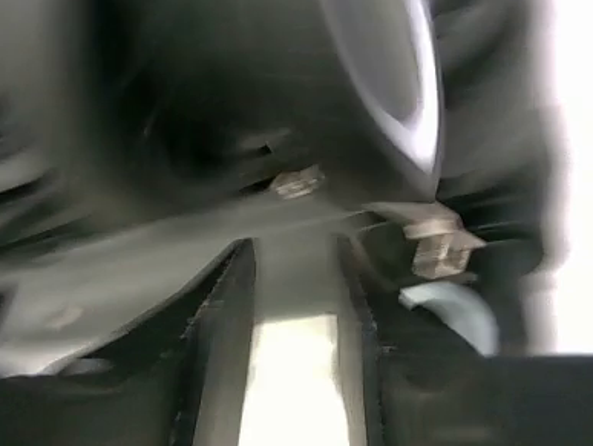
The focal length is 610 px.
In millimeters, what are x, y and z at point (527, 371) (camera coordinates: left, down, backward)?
(-13, 8, -34)

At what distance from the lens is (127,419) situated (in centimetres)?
5.4

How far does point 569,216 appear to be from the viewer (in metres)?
0.25

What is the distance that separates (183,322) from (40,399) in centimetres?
5.3

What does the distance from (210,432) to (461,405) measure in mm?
60

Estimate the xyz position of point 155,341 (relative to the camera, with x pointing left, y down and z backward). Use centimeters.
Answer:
(2.0, 1.7, -8.8)

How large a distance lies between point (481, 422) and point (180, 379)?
48 mm

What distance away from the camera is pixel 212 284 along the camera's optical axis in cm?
11.3

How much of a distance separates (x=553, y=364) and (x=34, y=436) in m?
0.04

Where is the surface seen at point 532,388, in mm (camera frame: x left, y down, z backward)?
(-13, 9, -33)

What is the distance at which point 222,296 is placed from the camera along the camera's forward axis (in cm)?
10.6

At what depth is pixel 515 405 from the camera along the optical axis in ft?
0.11

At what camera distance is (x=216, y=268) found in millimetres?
124

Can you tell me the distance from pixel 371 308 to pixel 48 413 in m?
0.06

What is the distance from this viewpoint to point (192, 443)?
3.08 inches

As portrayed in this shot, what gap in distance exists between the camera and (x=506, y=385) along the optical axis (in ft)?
0.11

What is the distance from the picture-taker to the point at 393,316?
0.314 feet
